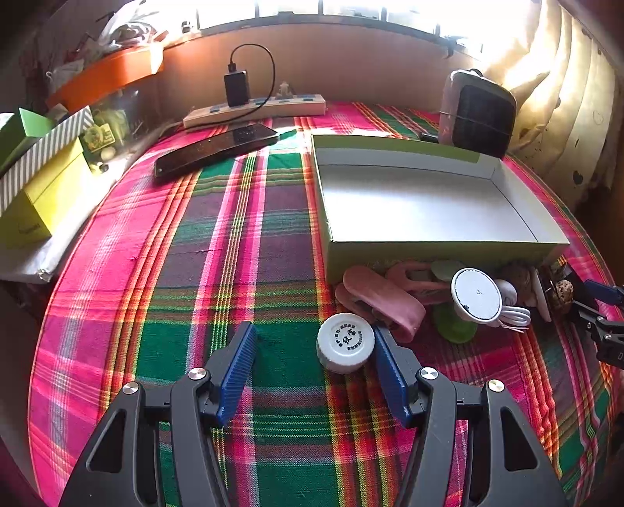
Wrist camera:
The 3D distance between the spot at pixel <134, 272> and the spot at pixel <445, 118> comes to thirty-nine centimetres.
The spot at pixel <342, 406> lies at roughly ten centimetres from the camera.
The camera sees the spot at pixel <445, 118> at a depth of twenty-four centimetres.
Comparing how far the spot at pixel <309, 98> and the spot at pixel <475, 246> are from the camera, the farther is the spot at pixel <309, 98>.
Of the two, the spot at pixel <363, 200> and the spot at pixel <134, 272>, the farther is the spot at pixel <363, 200>.
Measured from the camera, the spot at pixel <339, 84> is forty-two centimetres away.
